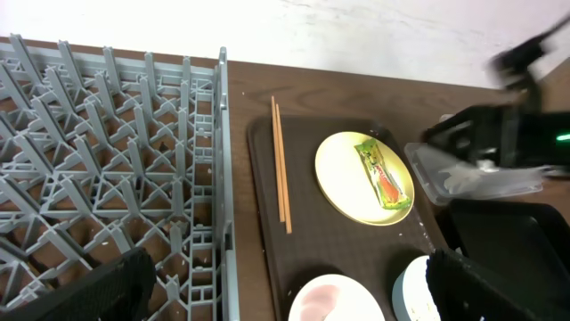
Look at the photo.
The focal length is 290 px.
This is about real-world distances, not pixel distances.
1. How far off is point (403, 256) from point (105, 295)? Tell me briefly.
That's roughly 0.454 m.
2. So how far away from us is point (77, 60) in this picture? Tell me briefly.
Estimated at 0.458 m.
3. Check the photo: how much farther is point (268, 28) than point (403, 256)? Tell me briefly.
Approximately 0.118 m.
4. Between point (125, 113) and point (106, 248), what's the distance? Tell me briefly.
Estimated: 0.212 m.
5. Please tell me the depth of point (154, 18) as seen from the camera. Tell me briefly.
0.509 m from the camera.
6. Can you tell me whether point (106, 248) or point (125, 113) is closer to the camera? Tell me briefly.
Point (106, 248) is in front.
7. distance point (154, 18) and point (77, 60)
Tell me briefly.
~0.145 m
